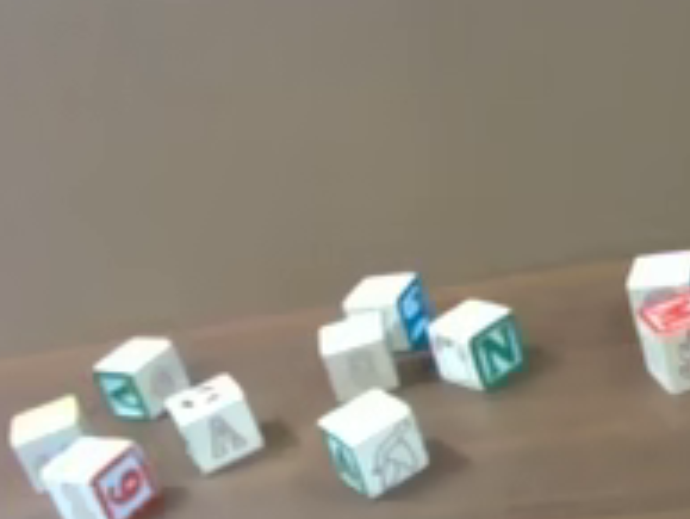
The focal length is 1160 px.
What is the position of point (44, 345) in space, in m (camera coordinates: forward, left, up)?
(0.760, 0.175, -0.054)

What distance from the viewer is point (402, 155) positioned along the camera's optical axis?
2.099 ft

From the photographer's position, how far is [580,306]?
583 mm

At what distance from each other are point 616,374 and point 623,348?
0.083 ft

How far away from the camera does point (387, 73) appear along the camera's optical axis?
2.038 ft

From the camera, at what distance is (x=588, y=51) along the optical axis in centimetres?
58.5

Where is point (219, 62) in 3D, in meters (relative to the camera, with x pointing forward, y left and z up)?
(0.645, 0.060, 0.102)

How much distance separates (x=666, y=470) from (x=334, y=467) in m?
0.153

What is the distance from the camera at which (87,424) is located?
1.931ft

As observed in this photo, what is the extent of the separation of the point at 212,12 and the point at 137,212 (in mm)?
131

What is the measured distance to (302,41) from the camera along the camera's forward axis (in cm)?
62.7

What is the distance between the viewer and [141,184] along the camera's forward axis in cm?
69.2

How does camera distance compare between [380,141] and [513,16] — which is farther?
[380,141]

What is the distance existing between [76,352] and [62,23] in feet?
0.640

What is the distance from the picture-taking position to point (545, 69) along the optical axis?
1.953ft

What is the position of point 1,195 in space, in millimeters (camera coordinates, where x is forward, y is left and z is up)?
(720, 187, 35)

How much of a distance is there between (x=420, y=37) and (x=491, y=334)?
16.8 centimetres

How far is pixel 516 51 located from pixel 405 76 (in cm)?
6.1

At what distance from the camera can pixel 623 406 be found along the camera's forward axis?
0.483 metres
